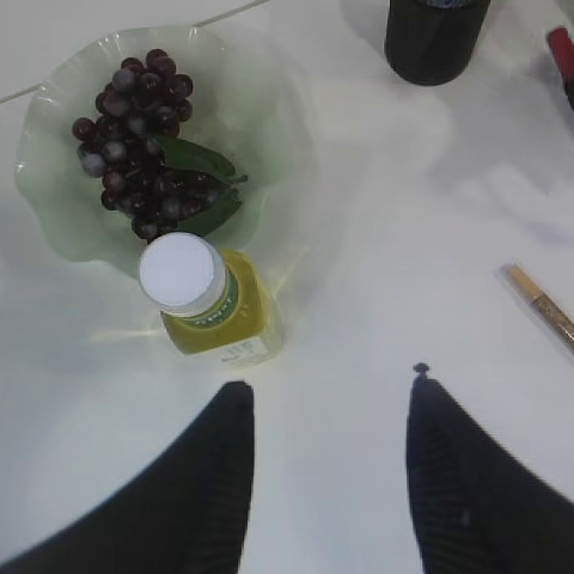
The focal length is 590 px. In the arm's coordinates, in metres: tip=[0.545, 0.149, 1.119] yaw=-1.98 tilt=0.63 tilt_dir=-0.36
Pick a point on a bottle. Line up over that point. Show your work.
Bottle: at (205, 303)
Going straight down, the gripper lands at: (339, 422)
Offset right in the picture ≈ -0.067 m
Offset up in the picture ≈ 0.058 m
Picture right, in the arm's axes = (cos(yaw), sin(yaw)) = (cos(-1.98), sin(-1.98)) = (-0.398, -0.917)
Picture up, in the arm's axes = (-sin(yaw), cos(yaw)) = (0.917, -0.398)
Move = offset right × picture right + offset up × picture up = -0.067 × (-0.398, -0.917) + 0.058 × (0.917, -0.398) = (0.080, 0.038) m
New position = tip + move = (0.545, 0.149) + (0.080, 0.038) = (0.625, 0.187) m
Length of the move = √(0.080² + 0.038²) = 0.089 m
Lined up before moving (within 0.02 m)? 0.089 ≥ 0.02, so no
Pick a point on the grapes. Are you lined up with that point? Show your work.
Grapes: at (141, 139)
Going straight down, the gripper lands at: (339, 422)
Offset right in the picture ≈ -0.157 m
Offset up in the picture ≈ 0.217 m
Picture right, in the arm's axes = (cos(yaw), sin(yaw)) = (cos(-1.98), sin(-1.98)) = (-0.398, -0.917)
Picture up, in the arm's axes = (-sin(yaw), cos(yaw)) = (0.917, -0.398)
Move = offset right × picture right + offset up × picture up = -0.157 × (-0.398, -0.917) + 0.217 × (0.917, -0.398) = (0.261, 0.058) m
New position = tip + move = (0.545, 0.149) + (0.261, 0.058) = (0.806, 0.207) m
Length of the move = √(0.261² + 0.058²) = 0.267 m
Lined up (within 0.02 m)? 0.267 ≥ 0.02, so no
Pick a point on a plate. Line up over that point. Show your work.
Plate: at (47, 202)
Going straight down, the gripper lands at: (339, 422)
Offset right in the picture ≈ -0.231 m
Offset up in the picture ≈ 0.167 m
Picture right, in the arm's axes = (cos(yaw), sin(yaw)) = (cos(-1.98), sin(-1.98)) = (-0.398, -0.917)
Picture up, in the arm's axes = (-sin(yaw), cos(yaw)) = (0.917, -0.398)
Move = offset right × picture right + offset up × picture up = -0.231 × (-0.398, -0.917) + 0.167 × (0.917, -0.398) = (0.245, 0.145) m
New position = tip + move = (0.545, 0.149) + (0.245, 0.145) = (0.790, 0.294) m
Length of the move = √(0.245² + 0.145²) = 0.285 m
Lined up before moving (within 0.02 m)? 0.285 ≥ 0.02, so no
